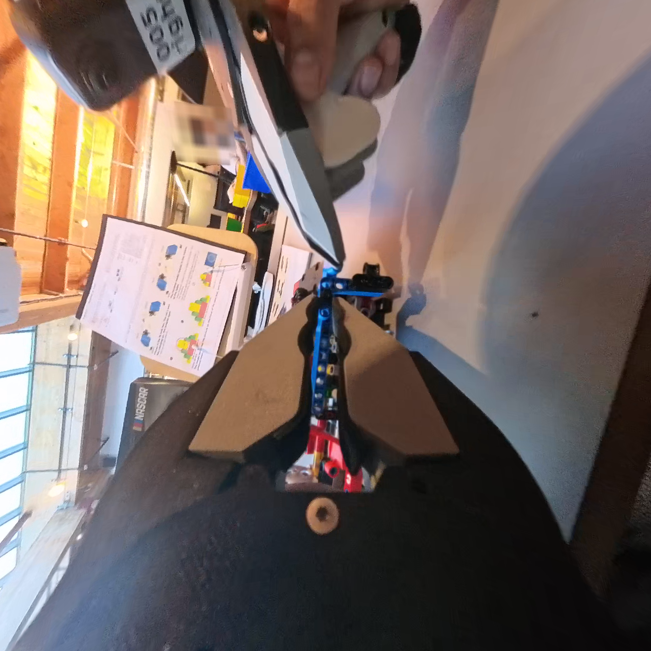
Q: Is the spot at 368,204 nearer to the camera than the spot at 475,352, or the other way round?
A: spot at 475,352
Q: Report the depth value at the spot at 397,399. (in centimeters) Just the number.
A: 7.8
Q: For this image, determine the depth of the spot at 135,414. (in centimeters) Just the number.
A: 60.2
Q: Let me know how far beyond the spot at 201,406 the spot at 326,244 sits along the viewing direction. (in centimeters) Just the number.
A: 7.3
